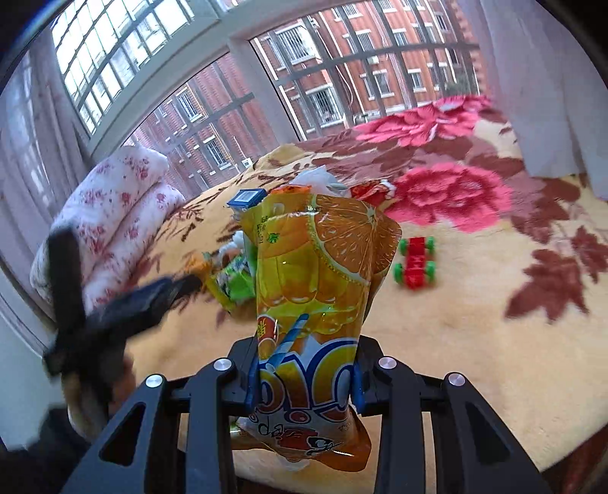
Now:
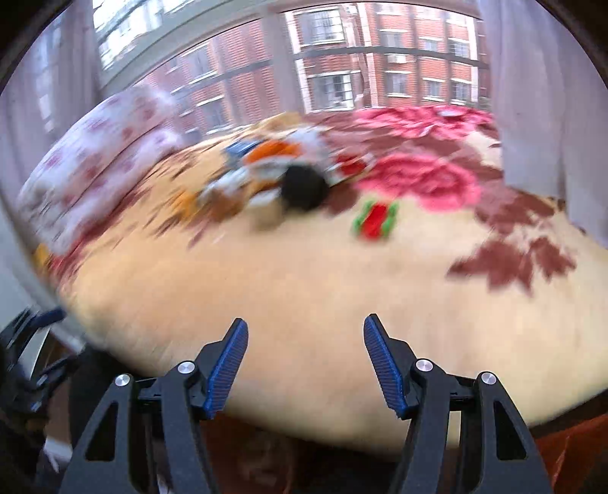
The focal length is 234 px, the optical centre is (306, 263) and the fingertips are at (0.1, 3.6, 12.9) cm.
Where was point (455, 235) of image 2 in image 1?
[500, 256]
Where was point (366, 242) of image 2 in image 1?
[413, 293]
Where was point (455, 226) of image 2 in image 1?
[497, 244]
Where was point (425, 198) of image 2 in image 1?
[457, 216]
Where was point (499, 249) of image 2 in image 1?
[547, 261]
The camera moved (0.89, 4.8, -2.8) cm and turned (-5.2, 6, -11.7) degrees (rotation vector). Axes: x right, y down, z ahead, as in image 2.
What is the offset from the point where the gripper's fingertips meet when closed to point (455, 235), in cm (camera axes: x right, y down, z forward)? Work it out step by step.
In image 1: (500, 256)
Lens distortion: too large to triangulate
Estimated depth: about 22.6 cm
Right of the camera: about 17.1 cm
Down from the camera: about -3.3 cm
Offset = (right, down, depth) - fingertips = (17.1, -3.3, 22.6) - (0.1, 3.6, 12.9) = (17.0, -6.9, 9.7) cm
Between the fingers? no
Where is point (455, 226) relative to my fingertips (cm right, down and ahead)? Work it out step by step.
In image 1: (497, 244)
Lens distortion: too large to triangulate
Estimated depth: about 24.1 cm
Right of the camera: about 18.2 cm
Down from the camera: about -4.6 cm
Offset = (right, down, depth) - fingertips = (18.2, -4.6, 24.1) - (0.1, 3.6, 12.9) = (18.1, -8.2, 11.2) cm
Between the fingers? no
